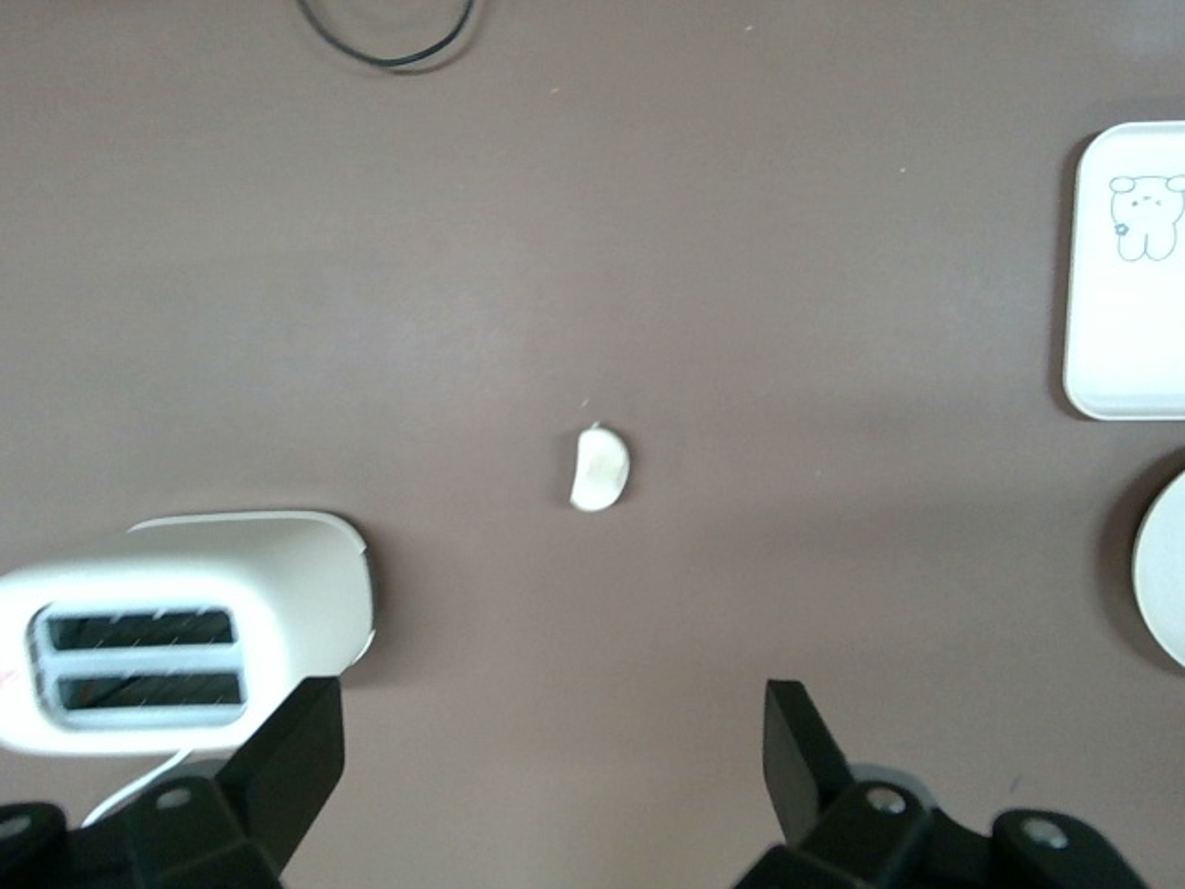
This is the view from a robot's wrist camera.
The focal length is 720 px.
Could you tell me whether the bun at x=597, y=469 would fit into a gap 3 inches wide?
[A] Yes
[B] No
Answer: A
How long is the bun at x=597, y=469 in reality?
[A] 0.6 inches
[B] 0.3 inches
[C] 1.3 inches
[D] 2.7 inches
Answer: D
How far away does the bun at x=597, y=469 sit from the point where this was shot?
[A] 96.3 inches
[B] 46.3 inches
[C] 22.2 inches
[D] 200.3 inches
Answer: C
